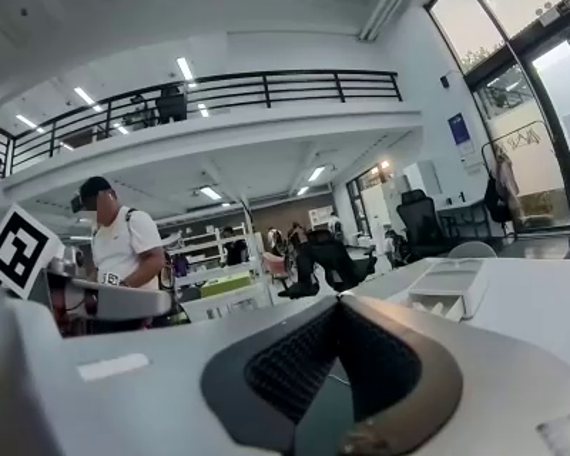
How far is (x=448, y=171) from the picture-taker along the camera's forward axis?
2624 mm

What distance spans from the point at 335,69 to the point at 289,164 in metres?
2.156

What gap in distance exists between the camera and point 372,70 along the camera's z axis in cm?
295.4

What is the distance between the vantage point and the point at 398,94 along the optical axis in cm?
303.4

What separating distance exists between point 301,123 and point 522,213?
10.816 feet

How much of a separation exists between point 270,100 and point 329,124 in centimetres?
95.0

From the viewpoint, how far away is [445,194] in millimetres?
2808

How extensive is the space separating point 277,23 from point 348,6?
165.9 centimetres

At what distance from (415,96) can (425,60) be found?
0.639 metres

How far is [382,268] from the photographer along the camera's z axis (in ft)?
12.026

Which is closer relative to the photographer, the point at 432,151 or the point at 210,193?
the point at 432,151

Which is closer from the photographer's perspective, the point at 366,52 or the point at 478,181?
the point at 478,181

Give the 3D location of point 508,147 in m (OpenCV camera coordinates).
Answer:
(2.740, -0.925, 1.634)

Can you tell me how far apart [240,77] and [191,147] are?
4.292 ft

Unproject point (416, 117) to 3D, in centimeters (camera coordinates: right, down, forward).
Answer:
(216.5, -184.6, 284.0)

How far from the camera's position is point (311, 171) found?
4693mm

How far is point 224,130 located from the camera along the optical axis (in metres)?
2.630

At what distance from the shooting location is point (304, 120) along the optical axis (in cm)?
270.3

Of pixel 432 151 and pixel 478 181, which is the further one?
pixel 432 151

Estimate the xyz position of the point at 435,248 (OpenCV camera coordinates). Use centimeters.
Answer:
(152.0, 26.8, 188.2)

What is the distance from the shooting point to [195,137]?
8.546 feet
